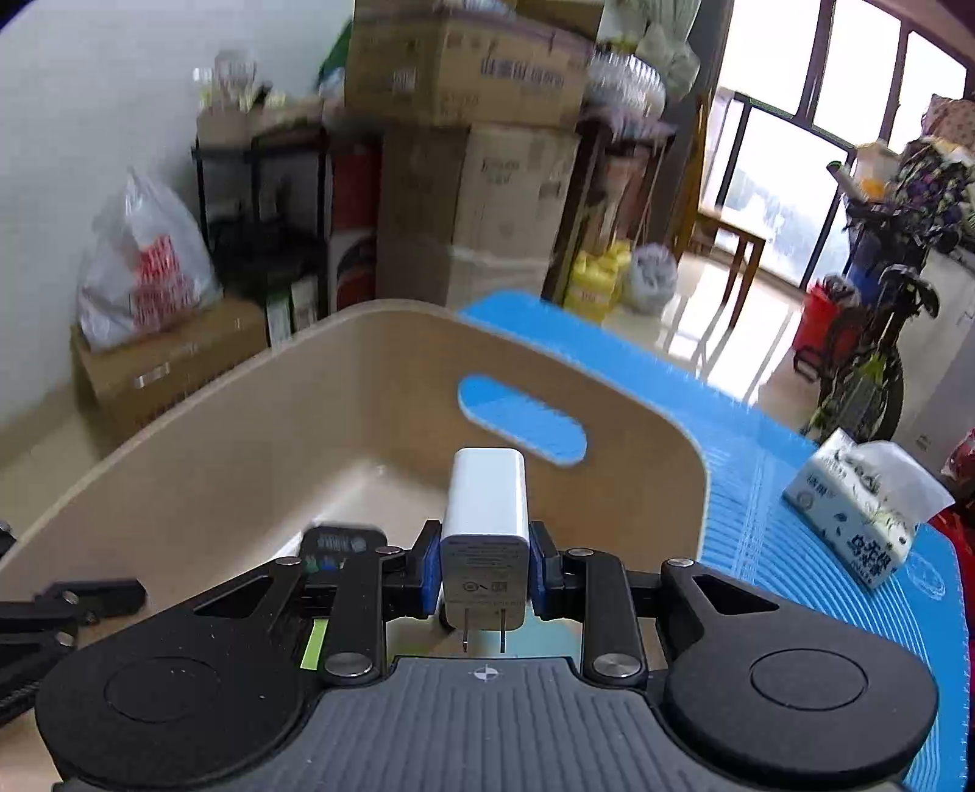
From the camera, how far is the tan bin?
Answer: 10.8 inches
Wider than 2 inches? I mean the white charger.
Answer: no
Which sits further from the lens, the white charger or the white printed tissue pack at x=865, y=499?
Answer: the white printed tissue pack
